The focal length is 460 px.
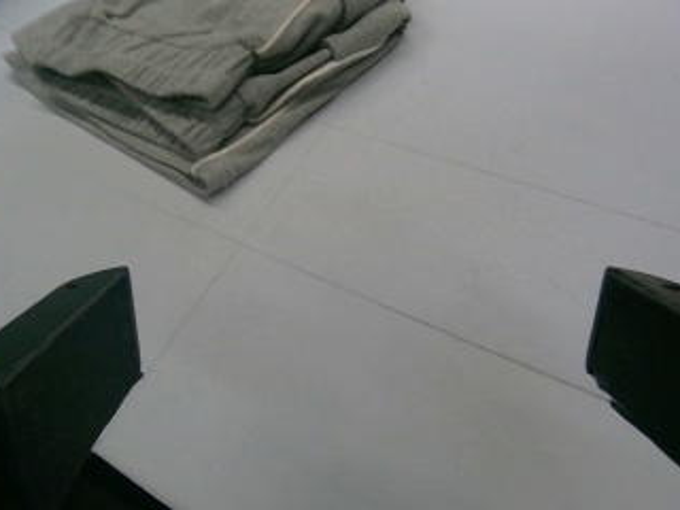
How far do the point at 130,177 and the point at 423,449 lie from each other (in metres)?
0.209

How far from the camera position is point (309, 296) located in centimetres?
21.1

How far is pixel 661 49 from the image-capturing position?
286 mm

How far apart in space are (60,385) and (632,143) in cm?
27.8

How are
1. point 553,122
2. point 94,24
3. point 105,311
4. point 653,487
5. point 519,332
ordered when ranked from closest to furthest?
point 105,311
point 653,487
point 519,332
point 553,122
point 94,24

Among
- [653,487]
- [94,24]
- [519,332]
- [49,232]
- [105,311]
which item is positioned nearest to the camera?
[105,311]

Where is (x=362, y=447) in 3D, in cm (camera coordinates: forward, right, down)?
(17.5, 0.8, 7.3)

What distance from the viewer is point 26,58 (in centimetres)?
29.7

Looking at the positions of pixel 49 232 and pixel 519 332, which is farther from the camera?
pixel 49 232

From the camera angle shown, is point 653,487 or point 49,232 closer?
point 653,487

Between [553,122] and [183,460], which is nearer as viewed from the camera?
[183,460]

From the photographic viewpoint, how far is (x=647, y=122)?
25.6 centimetres

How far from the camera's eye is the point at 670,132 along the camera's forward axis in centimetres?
25.0

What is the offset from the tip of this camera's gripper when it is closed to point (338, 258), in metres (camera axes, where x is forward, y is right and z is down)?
(0.108, -0.004, -0.005)

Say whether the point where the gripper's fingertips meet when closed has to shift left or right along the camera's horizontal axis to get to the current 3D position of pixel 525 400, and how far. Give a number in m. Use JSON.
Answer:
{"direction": "right", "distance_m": 0.068}

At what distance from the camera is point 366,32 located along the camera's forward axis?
0.269 meters

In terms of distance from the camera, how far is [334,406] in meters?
0.183

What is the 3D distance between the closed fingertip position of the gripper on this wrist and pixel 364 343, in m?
0.090

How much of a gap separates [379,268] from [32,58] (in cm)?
27.2

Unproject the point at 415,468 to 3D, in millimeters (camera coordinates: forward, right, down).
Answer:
(170, 27, 78)

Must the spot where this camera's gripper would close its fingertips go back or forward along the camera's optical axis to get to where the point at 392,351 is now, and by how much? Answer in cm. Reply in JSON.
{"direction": "forward", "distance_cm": 8.2}

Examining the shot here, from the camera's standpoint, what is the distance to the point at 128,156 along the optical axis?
0.267m

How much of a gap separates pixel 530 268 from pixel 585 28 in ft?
0.628

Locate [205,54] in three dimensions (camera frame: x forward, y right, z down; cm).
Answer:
(24.7, -7.4, -10.9)

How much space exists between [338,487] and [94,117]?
0.253 metres

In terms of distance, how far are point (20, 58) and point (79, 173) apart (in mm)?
128

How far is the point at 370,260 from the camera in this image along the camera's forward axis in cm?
21.9
